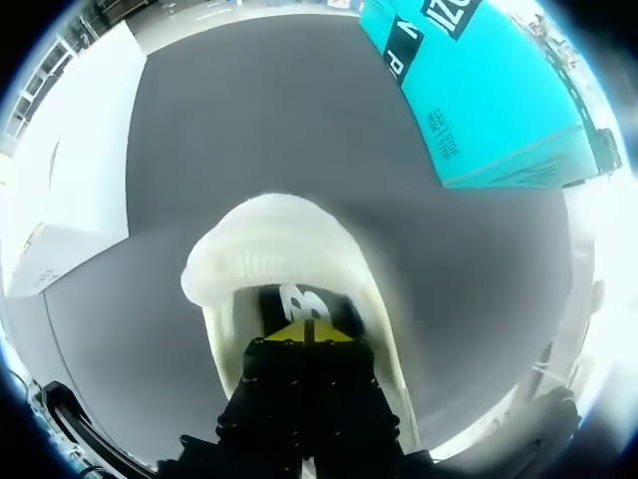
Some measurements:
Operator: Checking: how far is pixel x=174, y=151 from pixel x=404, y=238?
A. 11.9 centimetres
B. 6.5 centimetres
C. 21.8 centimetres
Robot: C
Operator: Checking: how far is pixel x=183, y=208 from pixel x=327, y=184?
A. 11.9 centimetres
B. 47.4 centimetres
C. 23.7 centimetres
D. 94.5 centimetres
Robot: A
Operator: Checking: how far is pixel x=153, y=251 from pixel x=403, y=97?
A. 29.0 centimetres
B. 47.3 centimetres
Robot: A
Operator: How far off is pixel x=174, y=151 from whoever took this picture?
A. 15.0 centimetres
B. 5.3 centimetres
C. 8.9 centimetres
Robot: A
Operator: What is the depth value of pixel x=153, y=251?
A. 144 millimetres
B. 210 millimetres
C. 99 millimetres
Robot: A
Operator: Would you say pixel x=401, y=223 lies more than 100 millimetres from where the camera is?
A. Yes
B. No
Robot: A
